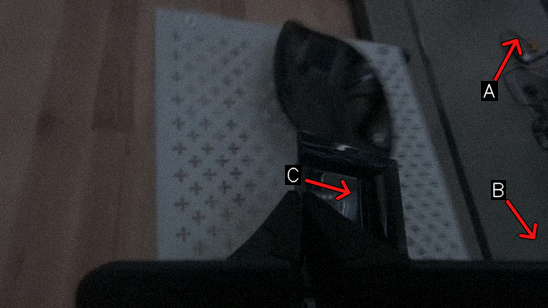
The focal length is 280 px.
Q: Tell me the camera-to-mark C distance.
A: approx. 128 mm
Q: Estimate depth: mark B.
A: approx. 1730 mm
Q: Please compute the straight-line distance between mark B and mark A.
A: approx. 1854 mm
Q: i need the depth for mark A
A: approx. 2529 mm
